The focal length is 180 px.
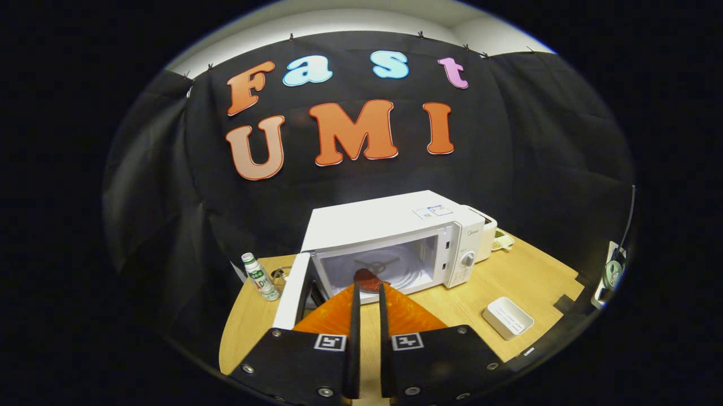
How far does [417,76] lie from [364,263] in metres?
0.932

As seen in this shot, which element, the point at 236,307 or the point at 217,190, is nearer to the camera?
the point at 236,307

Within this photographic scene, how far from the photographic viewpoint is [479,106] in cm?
69.4

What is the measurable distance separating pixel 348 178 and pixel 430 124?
46.6 cm

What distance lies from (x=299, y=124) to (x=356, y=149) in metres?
0.264

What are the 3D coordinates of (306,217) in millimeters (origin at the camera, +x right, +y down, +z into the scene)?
(-263, 37, 782)

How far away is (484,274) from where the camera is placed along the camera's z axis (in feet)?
1.544

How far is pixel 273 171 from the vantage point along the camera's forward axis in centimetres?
69.0

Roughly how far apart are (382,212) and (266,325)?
0.502 meters

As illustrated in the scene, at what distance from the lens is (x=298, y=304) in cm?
19.9

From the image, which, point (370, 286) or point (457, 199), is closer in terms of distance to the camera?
point (370, 286)

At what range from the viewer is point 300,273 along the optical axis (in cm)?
26.2

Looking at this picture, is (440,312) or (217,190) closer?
(440,312)

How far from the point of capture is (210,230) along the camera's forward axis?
71.2 centimetres

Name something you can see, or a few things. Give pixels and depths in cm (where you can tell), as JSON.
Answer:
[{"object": "white microwave", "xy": [395, 222], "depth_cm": 40.2}, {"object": "white rectangular tray", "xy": [509, 317]}, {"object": "small dish", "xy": [502, 243], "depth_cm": 57.3}, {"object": "wooden table", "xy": [509, 276], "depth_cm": 42.7}, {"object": "small green-labelled bottle", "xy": [260, 276], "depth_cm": 42.8}]

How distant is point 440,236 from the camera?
0.377m

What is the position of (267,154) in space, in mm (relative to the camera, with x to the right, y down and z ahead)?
(-411, -269, 659)

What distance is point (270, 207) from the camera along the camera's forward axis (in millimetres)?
750
